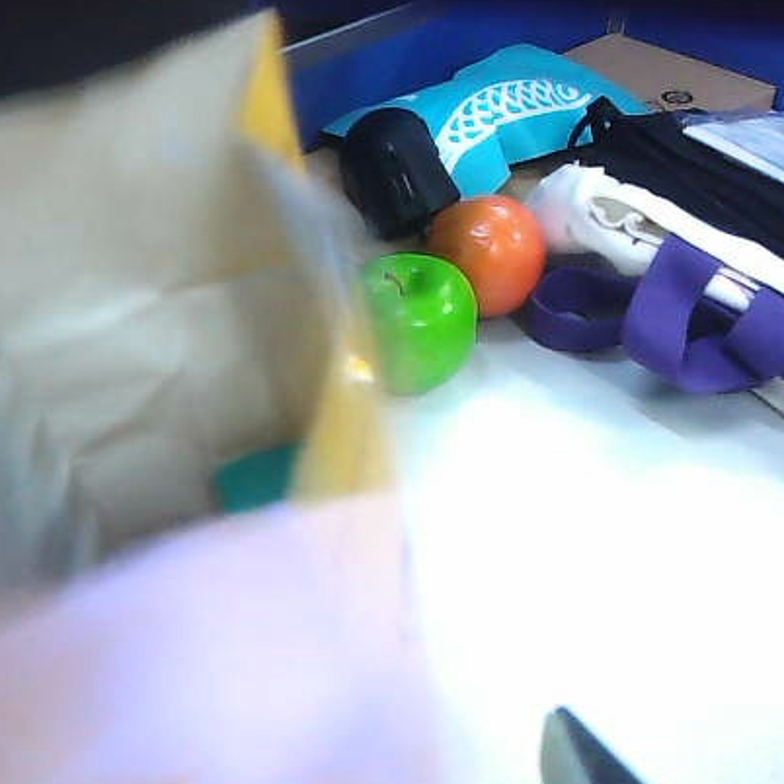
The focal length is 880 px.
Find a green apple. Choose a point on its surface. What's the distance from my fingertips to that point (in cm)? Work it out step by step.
Where the fingertips would meet: at (201, 717), depth ≈ 9.5 cm
Green apple: at (424, 311), depth ≈ 48.7 cm
Ahead = object depth - fingertip depth = 48.7 - 9.5 = 39.2 cm
Right of the fingertips ≈ 8.4 cm
Down from the fingertips ≈ -6.7 cm
Total distance = sqrt(ahead^2 + right^2 + down^2) = sqrt(39.2^2 + 8.4^2 + (-6.7)^2) = 40.6 cm
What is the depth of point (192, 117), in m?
0.23
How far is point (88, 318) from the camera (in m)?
0.26
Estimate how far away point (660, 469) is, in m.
0.47
